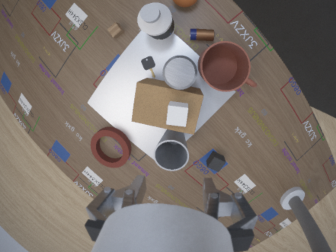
> I'd like the distance from the camera to the key seen at x=148, y=64. Answer in a sentence.
The range from the camera to the key seen at x=148, y=64 is 387 millimeters.
> From the camera, how far is the cup seen at x=171, y=150? Answer in a sentence.
The photo places the cup seen at x=171, y=150 at a depth of 420 millimeters.
> Which object, the can seen at x=180, y=72 or the box seen at x=158, y=101, has more distance to the camera? Answer in a sentence.
Comparing the box seen at x=158, y=101 and the can seen at x=180, y=72, the more distant object is the box.
> So how far away from us is the bottle seen at x=154, y=23 in this picture? Answer in a sentence.
The bottle seen at x=154, y=23 has a depth from the camera of 258 millimeters.
> How far back from the lens is the spot at x=72, y=78? Answer in a sentence.
Measured from the camera, the spot at x=72, y=78 is 420 millimeters away.
> Give the depth of the battery seen at x=202, y=34 relative to the camera. Answer in a sentence.
In camera coordinates, the battery seen at x=202, y=34 has a depth of 333 millimeters.
> How far back from the lens is the spot at x=99, y=179? Answer in a sentence.
The camera is separated from the spot at x=99, y=179 by 520 millimeters.
> Measure how far the key seen at x=148, y=64 and the cup seen at x=171, y=150 are from each other. Answer in a sentence.
As the crow flies, the key seen at x=148, y=64 to the cup seen at x=171, y=150 is 204 millimeters.
